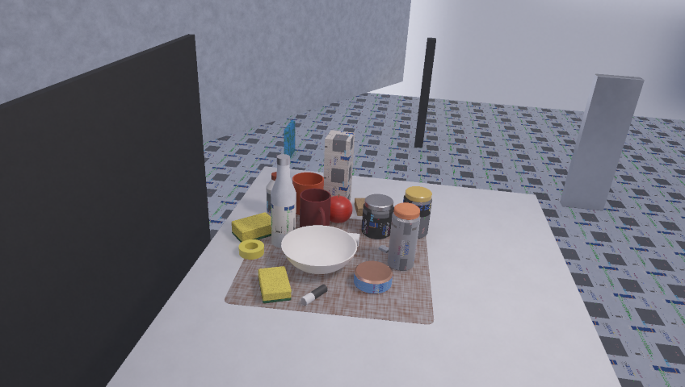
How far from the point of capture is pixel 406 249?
1.152 metres

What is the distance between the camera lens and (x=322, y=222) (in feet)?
4.093

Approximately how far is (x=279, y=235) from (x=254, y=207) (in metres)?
0.227

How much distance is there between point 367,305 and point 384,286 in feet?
0.192

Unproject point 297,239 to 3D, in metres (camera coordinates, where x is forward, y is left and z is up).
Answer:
(1.227, 0.108, -0.112)

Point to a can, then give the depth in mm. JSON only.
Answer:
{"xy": [372, 277], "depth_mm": 1097}

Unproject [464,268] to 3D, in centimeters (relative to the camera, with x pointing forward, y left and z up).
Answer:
(120.7, -28.9, -18.0)

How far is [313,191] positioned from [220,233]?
0.261 meters

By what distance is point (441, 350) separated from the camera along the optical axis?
0.960m

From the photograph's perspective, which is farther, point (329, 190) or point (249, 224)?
point (329, 190)

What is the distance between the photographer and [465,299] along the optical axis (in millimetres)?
1102

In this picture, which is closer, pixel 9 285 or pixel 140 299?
pixel 9 285

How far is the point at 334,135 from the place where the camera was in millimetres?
1381

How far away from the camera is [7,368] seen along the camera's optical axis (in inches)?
35.94

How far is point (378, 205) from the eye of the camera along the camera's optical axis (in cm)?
126.8

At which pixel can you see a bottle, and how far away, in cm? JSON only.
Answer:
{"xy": [283, 202], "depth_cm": 119.2}

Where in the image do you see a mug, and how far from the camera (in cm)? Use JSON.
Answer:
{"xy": [314, 210], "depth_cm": 126.8}

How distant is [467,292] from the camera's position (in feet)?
3.693

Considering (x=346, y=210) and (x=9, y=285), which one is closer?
(x=9, y=285)

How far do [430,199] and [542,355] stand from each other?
467 millimetres
